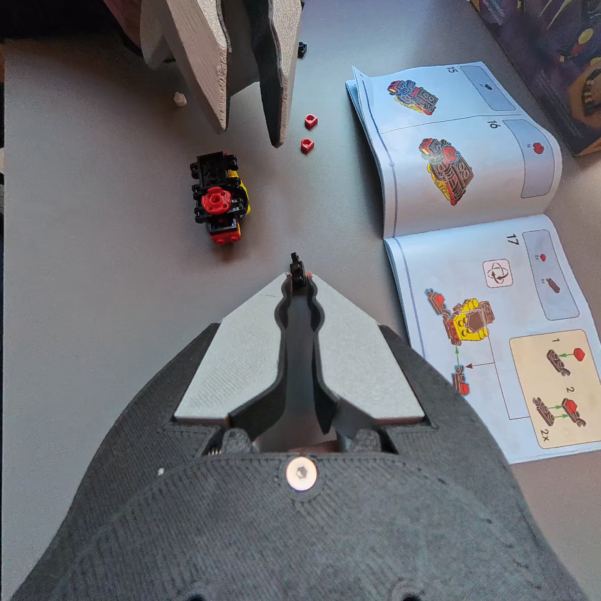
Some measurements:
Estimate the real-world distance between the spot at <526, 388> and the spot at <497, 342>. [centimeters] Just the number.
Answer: 2.8
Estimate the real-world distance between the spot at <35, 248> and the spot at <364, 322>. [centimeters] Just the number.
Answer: 21.2
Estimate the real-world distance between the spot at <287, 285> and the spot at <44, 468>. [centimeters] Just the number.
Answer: 16.4
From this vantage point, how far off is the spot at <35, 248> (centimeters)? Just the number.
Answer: 16.4
